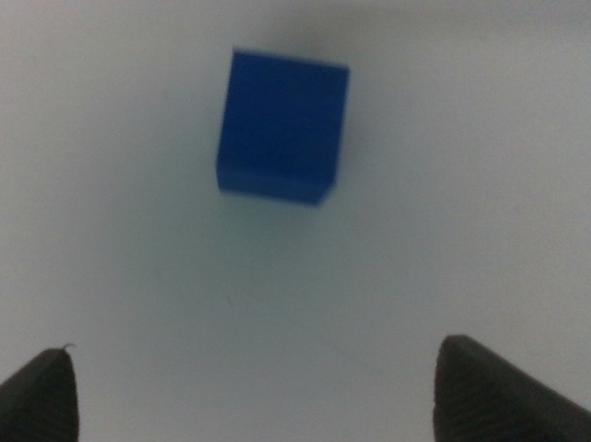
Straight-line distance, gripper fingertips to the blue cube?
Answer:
about 140 mm
